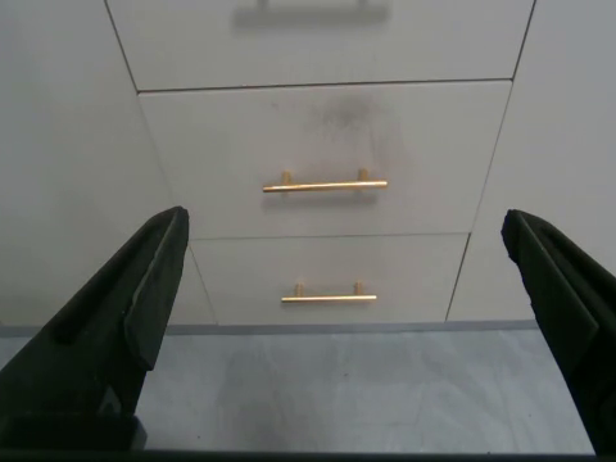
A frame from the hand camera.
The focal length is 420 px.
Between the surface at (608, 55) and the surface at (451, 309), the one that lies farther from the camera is the surface at (451, 309).
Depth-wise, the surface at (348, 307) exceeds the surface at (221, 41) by 31.4 centimetres.
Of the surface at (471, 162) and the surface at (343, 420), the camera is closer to the surface at (471, 162).
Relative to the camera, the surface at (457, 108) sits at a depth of 44.6 centimetres.
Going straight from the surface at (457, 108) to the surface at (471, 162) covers 8.0 centimetres.
